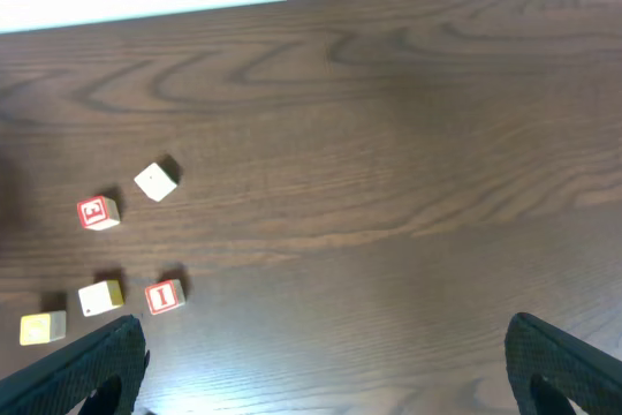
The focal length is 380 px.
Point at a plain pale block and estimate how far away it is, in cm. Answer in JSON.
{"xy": [153, 180], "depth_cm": 43.3}
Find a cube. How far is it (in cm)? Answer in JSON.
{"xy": [97, 209], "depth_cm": 42.3}
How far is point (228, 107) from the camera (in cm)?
48.5
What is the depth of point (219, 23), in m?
0.504
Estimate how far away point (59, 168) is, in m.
0.459
